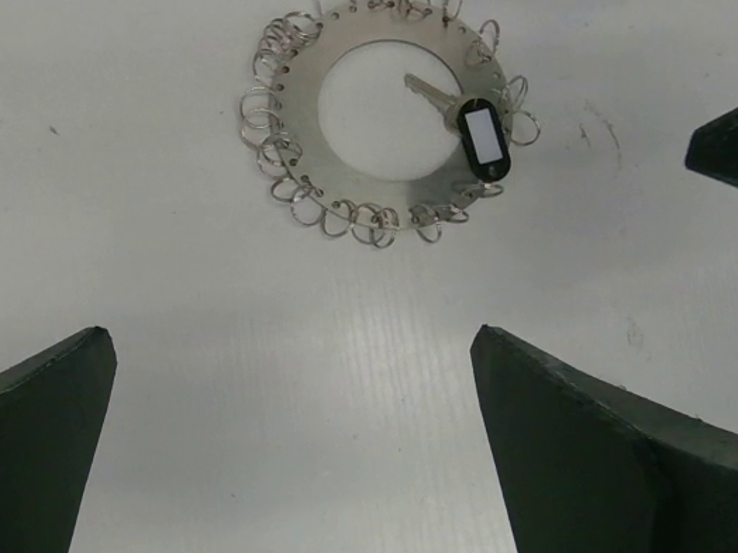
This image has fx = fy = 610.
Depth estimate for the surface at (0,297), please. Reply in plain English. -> The surface at (0,297) lies at roughly 30.6 centimeters from the camera.
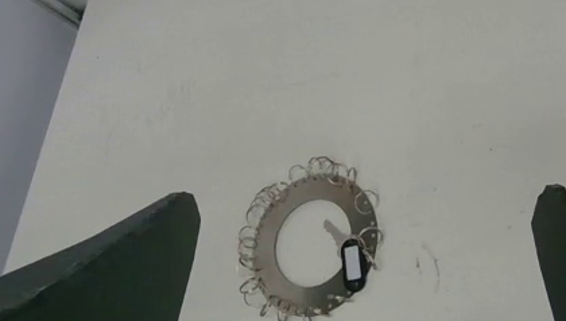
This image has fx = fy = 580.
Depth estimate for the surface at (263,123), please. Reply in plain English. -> The surface at (263,123) lies at roughly 66.7 centimeters from the camera.
